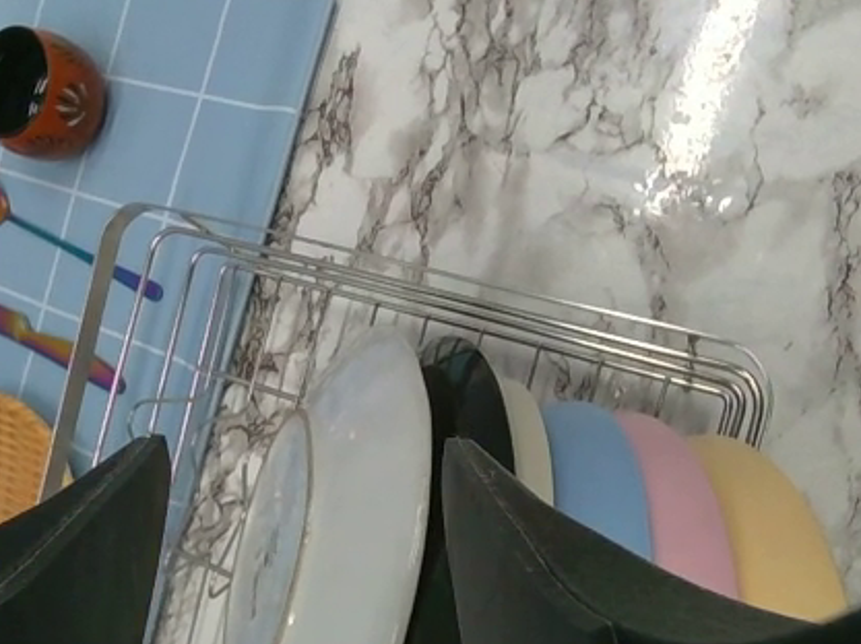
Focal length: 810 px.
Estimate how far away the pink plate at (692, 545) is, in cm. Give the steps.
Real span ≈ 2.1 cm
Edge pixels: (649, 513), (715, 496)
Span in pixels = sqrt((715 - 649)^2 + (513 - 496)^2) = 68 px
Depth = focal length * real span / span in pixels = 810 * 2.1 / 68 = 25.0 cm
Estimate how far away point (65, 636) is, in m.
0.093
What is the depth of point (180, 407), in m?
0.508
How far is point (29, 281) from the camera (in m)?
0.575
